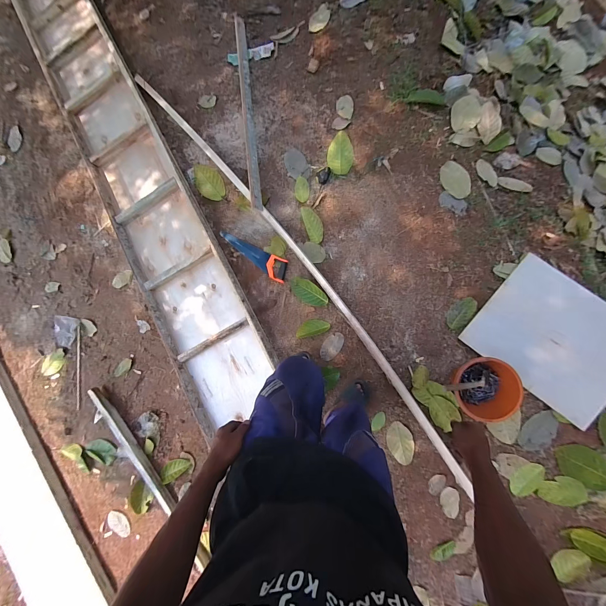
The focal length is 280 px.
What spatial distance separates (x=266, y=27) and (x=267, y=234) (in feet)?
3.90

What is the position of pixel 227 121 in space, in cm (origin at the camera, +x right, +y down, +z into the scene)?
(-42.5, -102.1, 157.3)

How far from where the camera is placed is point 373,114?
1.43m

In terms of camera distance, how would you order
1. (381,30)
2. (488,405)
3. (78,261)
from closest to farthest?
(488,405) → (381,30) → (78,261)

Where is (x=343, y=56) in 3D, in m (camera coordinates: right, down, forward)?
(0.217, -1.309, 1.506)

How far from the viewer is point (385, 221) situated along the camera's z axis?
4.530 feet

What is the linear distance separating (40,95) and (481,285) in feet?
9.46

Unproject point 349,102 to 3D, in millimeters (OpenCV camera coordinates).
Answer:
(237, -1029, 1453)

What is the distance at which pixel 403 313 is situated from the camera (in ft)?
4.39

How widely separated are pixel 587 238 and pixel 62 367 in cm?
287.7

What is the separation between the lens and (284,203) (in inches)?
58.22

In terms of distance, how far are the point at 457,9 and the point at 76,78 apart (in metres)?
2.34

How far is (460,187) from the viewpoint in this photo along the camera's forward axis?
1355 millimetres

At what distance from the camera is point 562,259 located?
1332 mm

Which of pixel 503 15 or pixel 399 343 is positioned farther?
pixel 503 15

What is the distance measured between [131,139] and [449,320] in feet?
6.60

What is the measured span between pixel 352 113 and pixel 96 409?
2.09 meters

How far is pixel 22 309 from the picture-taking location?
1.68 meters

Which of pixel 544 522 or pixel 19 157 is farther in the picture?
pixel 19 157

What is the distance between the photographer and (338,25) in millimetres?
1531

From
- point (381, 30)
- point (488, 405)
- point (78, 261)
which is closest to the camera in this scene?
point (488, 405)

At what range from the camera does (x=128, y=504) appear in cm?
143.9

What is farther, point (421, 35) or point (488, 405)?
point (421, 35)
